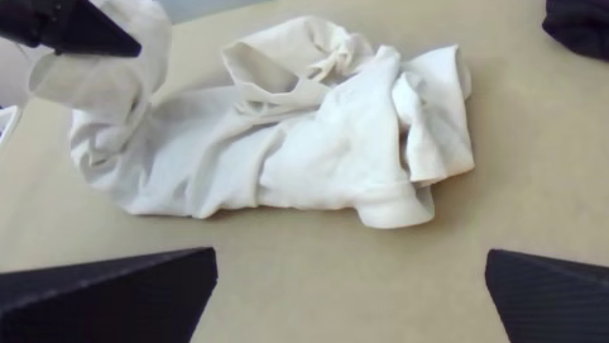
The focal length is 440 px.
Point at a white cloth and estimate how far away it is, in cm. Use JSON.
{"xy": [330, 130], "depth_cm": 30.7}
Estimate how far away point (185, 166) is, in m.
0.39
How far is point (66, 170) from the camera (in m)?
0.52
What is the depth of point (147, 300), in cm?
7.2
